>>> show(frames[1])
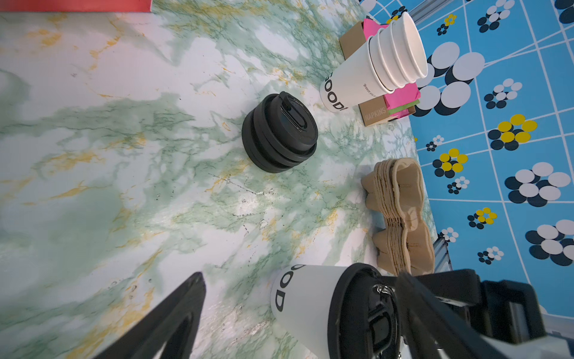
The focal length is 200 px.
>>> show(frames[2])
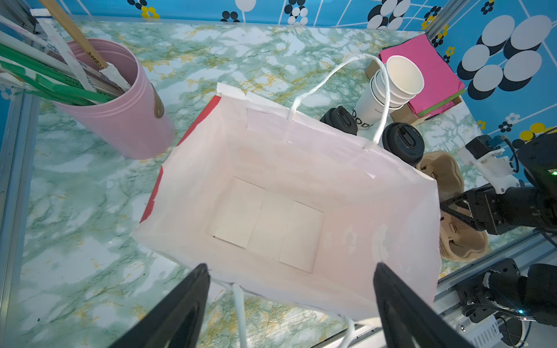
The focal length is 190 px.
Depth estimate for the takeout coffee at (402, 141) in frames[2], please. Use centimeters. The takeout coffee at (402, 141) in frames[2] is at a depth of 37.6 cm.
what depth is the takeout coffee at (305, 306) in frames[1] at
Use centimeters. The takeout coffee at (305, 306) in frames[1] appears at a camera distance of 18.7 cm.
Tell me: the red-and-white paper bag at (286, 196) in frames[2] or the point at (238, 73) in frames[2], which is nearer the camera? In the comparison between the red-and-white paper bag at (286, 196) in frames[2] and the point at (238, 73) in frames[2], the closer to the camera is the red-and-white paper bag at (286, 196) in frames[2].
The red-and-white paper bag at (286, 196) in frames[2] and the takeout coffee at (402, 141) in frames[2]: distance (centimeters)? The red-and-white paper bag at (286, 196) in frames[2] and the takeout coffee at (402, 141) in frames[2] are 24.6 cm apart.
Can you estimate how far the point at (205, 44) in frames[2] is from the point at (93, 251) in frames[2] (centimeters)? The real-world distance between the point at (93, 251) in frames[2] and the point at (205, 44) in frames[2] is approximately 45.4 cm.
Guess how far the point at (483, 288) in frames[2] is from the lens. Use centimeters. Relative to the camera, the point at (483, 288) in frames[2] sits at a depth of 43.5 cm.
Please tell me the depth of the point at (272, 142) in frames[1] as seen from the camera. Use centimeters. Looking through the camera, the point at (272, 142) in frames[1] is about 22.4 cm away.
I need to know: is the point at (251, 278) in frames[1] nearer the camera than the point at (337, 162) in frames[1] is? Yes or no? yes
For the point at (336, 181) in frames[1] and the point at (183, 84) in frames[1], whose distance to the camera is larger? Between the point at (336, 181) in frames[1] and the point at (183, 84) in frames[1], the object deeper in the scene is the point at (336, 181) in frames[1].
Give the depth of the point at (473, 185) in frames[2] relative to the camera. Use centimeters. The distance between the camera and the point at (473, 185) in frames[2] comes out to 54.9 cm.
